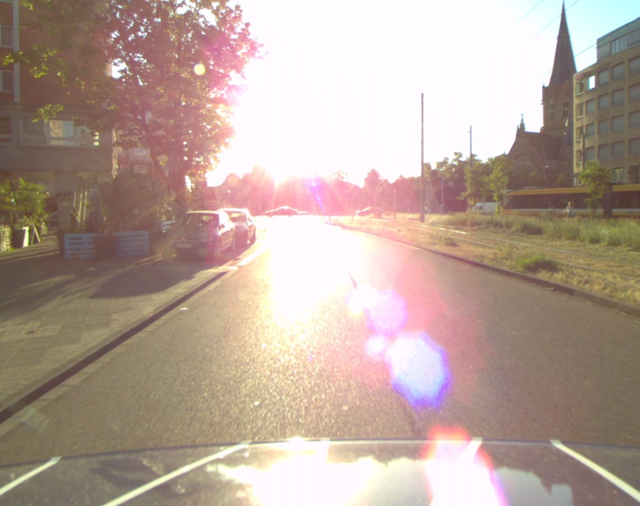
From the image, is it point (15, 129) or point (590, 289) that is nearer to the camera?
point (590, 289)

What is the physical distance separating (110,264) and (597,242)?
16598 millimetres

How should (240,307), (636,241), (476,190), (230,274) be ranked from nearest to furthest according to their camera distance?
(240,307), (230,274), (636,241), (476,190)

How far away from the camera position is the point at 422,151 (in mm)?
38895

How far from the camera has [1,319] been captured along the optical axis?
733cm

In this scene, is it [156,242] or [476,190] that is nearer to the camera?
[156,242]

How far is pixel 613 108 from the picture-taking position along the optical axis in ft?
195

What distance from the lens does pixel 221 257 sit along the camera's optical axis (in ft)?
49.8

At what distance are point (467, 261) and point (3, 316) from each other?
10024 mm

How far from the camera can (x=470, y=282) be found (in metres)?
9.35

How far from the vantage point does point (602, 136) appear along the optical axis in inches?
2439

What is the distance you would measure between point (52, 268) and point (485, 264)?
11.6 metres

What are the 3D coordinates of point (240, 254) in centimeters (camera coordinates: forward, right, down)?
(1624, -284, 2)

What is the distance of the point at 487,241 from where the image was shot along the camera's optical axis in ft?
60.1

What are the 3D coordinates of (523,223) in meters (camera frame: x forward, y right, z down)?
(22.09, 10.10, -1.50)

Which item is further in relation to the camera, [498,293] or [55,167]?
[55,167]

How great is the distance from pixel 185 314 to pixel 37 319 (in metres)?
2.25

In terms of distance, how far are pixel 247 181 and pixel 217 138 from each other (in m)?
56.5

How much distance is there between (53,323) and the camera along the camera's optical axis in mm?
6900

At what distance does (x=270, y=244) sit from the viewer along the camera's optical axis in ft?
69.1

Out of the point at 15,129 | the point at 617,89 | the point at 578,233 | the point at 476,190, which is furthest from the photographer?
the point at 617,89

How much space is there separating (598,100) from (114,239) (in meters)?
70.5

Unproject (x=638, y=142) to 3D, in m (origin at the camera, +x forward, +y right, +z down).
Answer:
(56.34, 41.15, -14.29)
